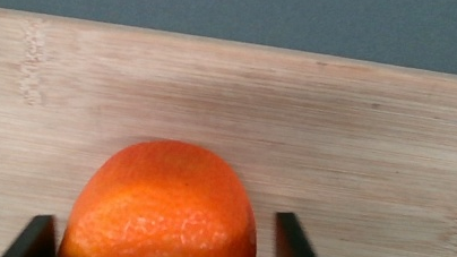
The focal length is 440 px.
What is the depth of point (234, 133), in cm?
17.2
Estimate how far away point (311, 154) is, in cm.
17.2
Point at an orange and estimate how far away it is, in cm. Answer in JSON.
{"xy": [157, 253], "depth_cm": 12.7}
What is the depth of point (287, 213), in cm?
14.9
